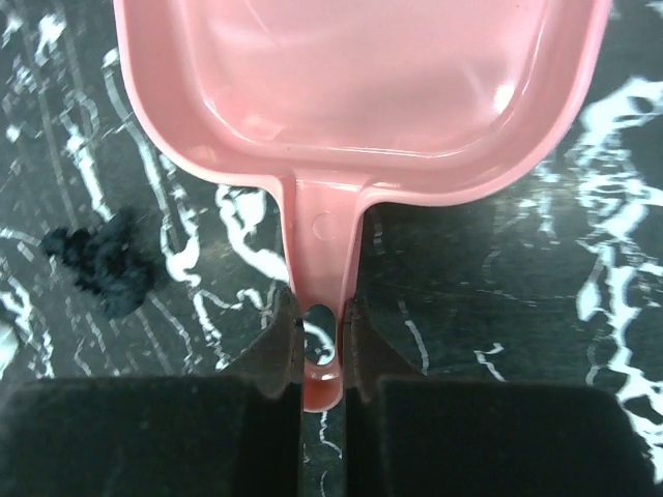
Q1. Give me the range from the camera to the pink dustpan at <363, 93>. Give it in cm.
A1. 14.0 centimetres

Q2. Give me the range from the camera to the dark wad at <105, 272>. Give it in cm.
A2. 18.9 centimetres

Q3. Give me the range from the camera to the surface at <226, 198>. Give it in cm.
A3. 17.5 centimetres

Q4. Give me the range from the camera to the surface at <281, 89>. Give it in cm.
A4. 14.7 centimetres

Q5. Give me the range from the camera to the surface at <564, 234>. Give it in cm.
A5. 14.5 centimetres

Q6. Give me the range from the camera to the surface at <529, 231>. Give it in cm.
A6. 14.8 centimetres

